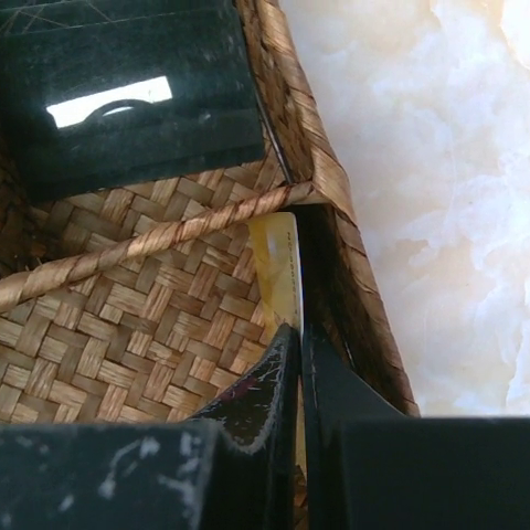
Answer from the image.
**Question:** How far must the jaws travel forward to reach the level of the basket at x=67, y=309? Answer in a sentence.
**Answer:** Only counting the approach direction, the basket is forward of the fingertip plane by 0.9 in.

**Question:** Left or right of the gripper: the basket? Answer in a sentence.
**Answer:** Horizontally, the basket is offset from the gripper to the left.

